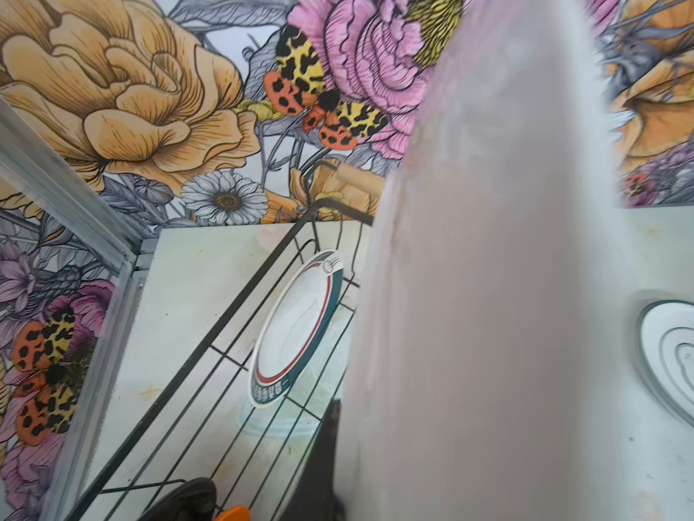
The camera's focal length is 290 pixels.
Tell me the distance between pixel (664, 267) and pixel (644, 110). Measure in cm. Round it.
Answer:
Roughly 27cm in a straight line.
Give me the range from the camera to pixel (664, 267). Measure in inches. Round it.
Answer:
I'd say 19in.
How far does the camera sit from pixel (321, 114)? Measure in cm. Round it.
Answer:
The depth is 36cm.
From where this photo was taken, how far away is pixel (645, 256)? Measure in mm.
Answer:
It's roughly 502mm from the lens.
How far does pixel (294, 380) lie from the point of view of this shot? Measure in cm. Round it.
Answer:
Somewhere near 39cm.
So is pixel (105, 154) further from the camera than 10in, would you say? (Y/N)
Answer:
Y
